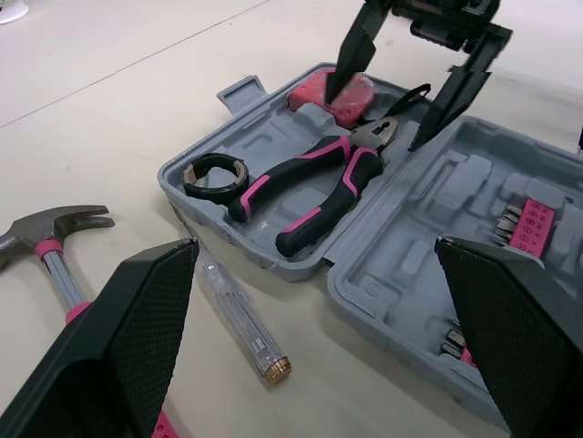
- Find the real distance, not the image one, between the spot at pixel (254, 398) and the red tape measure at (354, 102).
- 227 mm.
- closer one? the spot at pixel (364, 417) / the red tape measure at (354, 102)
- The spot at pixel (364, 417).
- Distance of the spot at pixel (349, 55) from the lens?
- 257 mm.
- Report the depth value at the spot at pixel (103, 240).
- 225 mm.
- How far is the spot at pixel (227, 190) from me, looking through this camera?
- 229 mm.
